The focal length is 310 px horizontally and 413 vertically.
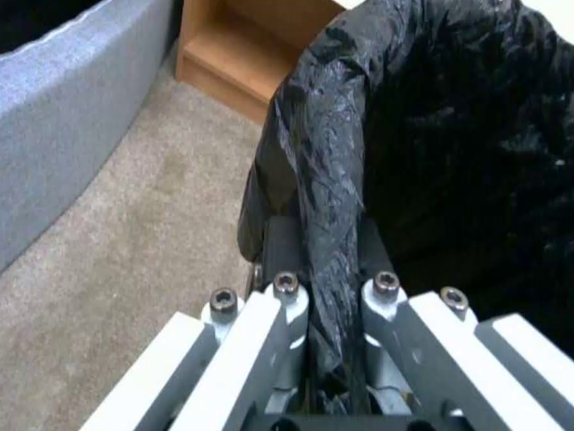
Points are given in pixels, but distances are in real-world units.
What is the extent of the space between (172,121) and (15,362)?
0.420 meters

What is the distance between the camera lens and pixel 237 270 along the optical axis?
0.534m

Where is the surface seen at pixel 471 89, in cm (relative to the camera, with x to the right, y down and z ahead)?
(10.3, -5.3, 17.3)

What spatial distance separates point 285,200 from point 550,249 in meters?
0.211

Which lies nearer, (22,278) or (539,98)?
(539,98)

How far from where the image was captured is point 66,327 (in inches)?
15.50

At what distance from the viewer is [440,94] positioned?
0.577 ft

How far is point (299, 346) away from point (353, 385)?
0.053 feet

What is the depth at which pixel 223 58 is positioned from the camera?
2.474ft

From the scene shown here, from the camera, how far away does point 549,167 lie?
7.66 inches

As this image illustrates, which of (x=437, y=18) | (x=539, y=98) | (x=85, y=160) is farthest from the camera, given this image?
(x=85, y=160)

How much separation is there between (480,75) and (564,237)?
0.383 feet

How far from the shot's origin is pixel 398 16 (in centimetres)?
13.7

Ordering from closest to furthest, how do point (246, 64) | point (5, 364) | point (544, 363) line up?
point (544, 363) < point (5, 364) < point (246, 64)

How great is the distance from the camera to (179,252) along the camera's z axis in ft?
1.670

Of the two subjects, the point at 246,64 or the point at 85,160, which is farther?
the point at 246,64

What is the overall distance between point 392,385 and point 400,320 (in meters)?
0.018

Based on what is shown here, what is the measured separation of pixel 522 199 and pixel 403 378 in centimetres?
18.6

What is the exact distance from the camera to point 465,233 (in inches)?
9.20

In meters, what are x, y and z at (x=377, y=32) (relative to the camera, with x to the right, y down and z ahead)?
(0.037, -0.056, 0.127)

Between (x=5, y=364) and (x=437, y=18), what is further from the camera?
(x=5, y=364)

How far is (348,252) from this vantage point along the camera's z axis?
0.313 ft

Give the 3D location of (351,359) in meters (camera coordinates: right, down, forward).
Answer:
(0.018, 0.029, 0.085)
